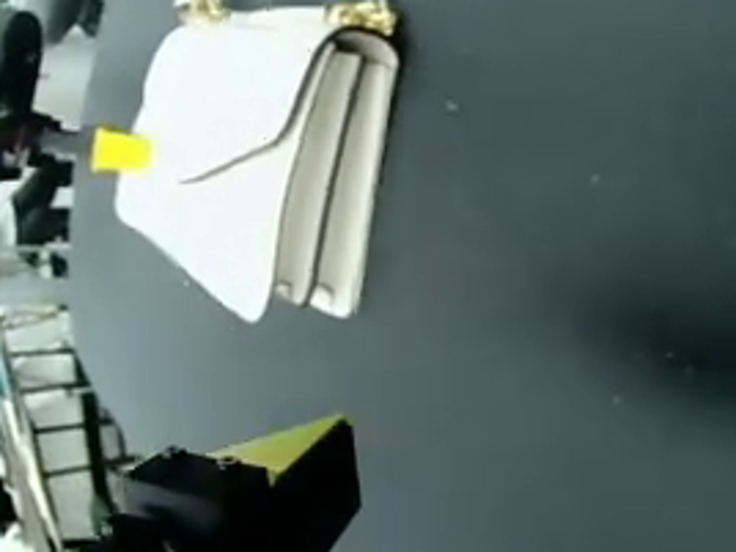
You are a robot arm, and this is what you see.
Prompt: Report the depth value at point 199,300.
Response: Close to 41.0 cm.

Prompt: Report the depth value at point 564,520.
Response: Close to 20.3 cm.

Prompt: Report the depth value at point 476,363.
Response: Close to 22.9 cm.

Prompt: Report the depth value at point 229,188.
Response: Close to 27.4 cm.

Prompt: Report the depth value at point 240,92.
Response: Close to 26.8 cm.

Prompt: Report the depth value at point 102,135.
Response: Close to 33.8 cm.

